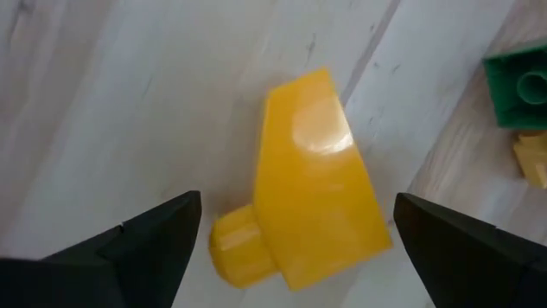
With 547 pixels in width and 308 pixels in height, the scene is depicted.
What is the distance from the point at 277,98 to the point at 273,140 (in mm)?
13

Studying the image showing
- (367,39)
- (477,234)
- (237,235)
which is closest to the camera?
(477,234)

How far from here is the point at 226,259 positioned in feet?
0.300

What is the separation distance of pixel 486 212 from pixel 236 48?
0.441 ft

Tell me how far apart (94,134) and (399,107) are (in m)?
0.122

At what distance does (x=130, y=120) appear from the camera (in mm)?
106

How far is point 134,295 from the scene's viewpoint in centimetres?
6.5

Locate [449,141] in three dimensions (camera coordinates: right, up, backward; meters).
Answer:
(0.077, 0.006, -0.123)

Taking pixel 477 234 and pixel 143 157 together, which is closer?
pixel 477 234

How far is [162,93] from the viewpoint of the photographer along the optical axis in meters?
0.106

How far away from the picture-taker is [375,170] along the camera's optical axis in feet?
0.397

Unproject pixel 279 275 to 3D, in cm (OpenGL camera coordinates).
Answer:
(0.3, -5.3, -12.3)

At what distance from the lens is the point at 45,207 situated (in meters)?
0.107

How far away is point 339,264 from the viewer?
0.088 meters

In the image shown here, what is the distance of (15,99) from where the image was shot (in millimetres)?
100

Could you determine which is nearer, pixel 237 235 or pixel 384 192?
pixel 237 235

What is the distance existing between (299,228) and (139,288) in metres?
0.046

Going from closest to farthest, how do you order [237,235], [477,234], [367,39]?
[477,234] < [237,235] < [367,39]

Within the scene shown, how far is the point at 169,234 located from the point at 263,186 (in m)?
0.031

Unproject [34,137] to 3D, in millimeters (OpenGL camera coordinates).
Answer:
(-89, 6, -103)

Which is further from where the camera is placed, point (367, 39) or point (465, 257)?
point (367, 39)

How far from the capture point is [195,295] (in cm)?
12.0

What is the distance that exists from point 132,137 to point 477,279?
0.118 m
